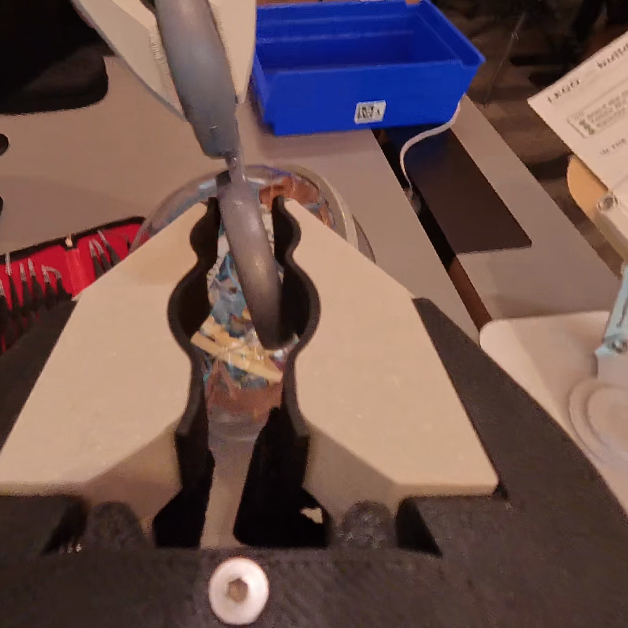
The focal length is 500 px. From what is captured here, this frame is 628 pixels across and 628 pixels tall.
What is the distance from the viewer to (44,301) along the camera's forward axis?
468mm

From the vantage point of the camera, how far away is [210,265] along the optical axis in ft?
0.379

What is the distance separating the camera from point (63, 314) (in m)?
0.084

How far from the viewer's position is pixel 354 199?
0.617 m

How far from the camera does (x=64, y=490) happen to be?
0.062 meters

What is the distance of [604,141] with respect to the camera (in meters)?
0.410

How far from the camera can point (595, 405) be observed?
1.571ft

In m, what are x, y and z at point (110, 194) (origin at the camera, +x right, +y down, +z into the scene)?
(-0.260, -0.155, 0.574)

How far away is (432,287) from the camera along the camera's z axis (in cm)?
54.8

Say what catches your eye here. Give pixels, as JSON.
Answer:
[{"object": "clear plastic dome", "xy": [332, 215]}]

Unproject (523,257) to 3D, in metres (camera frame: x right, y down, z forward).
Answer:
(0.223, -0.073, 0.591)
